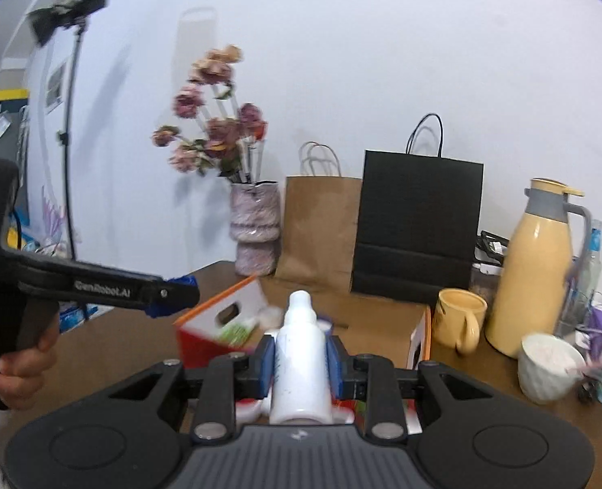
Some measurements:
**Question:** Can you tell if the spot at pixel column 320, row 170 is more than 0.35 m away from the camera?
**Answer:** yep

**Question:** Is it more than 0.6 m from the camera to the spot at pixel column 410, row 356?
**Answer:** nope

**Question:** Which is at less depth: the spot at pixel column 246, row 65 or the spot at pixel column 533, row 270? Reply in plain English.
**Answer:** the spot at pixel column 533, row 270

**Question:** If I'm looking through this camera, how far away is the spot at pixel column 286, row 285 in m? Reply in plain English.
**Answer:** It's 0.561 m away.

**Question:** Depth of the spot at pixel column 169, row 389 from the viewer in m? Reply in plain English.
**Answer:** Approximately 0.070 m.

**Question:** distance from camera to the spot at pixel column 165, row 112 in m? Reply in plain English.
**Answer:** Around 0.937 m.

